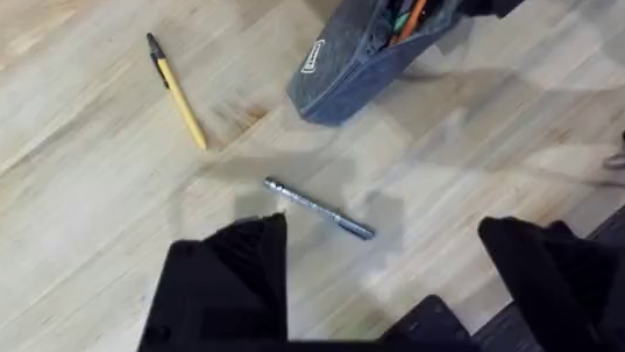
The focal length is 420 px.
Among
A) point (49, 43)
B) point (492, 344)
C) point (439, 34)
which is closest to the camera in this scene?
point (439, 34)

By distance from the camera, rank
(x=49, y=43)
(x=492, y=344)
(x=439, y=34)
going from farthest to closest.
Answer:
(x=492, y=344)
(x=49, y=43)
(x=439, y=34)

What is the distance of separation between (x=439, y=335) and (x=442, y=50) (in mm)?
335

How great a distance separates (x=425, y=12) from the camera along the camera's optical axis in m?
0.48

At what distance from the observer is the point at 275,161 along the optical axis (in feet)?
1.63

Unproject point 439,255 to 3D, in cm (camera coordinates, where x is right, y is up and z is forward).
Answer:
(15.1, -9.5, 51.2)

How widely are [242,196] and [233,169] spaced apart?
3.3 centimetres

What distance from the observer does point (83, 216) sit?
470mm

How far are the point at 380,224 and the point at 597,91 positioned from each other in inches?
12.28

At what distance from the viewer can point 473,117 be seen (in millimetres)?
523

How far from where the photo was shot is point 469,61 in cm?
52.6

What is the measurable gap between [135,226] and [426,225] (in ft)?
1.12

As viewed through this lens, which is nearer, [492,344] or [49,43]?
[49,43]

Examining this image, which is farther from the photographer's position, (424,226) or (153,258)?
(424,226)

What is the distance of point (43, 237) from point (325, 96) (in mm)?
354

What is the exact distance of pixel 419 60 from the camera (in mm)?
519

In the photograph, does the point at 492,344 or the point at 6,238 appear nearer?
the point at 6,238

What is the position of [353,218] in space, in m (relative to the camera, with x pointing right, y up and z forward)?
(0.048, -0.050, 0.503)

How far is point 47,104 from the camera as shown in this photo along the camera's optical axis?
18.55 inches

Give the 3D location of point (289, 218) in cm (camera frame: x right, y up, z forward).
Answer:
(-2.8, -5.0, 49.5)

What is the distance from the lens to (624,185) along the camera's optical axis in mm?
540

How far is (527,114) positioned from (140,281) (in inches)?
19.70

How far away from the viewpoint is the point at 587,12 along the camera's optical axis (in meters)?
0.54
